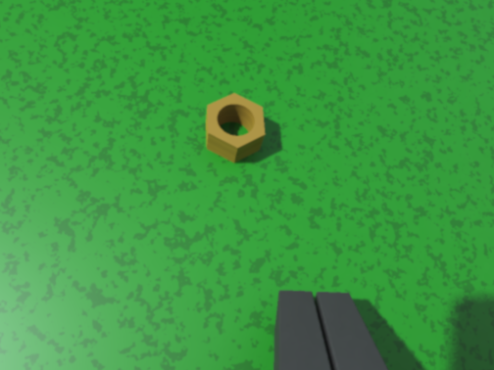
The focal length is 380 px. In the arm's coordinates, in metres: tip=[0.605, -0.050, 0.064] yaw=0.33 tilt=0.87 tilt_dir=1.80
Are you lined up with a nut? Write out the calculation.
Nut: at (237, 115)
Spot straight below the gripper: (303, 317)
Error right in the picture ~ -0.020 m
Error up in the picture ~ 0.059 m
Picture right, in the arm's axes = (cos(yaw), sin(yaw)) = (cos(0.33), sin(0.33)) = (0.946, 0.324)
Picture up, in the arm's axes = (-sin(yaw), cos(yaw)) = (-0.324, 0.946)
Move = error right * picture right + error up * picture up = -0.020 * (0.946, 0.324) + 0.059 * (-0.324, 0.946) = (-0.038, 0.049) m
Target = tip + move = (0.605, -0.050) + (-0.038, 0.049) = (0.567, -0.001) m
Length of the move = sqrt((-0.038)**2 + 0.049**2) = 0.062 m
Lined up (within 0.02 m)? 0.062 >= 0.02, so no
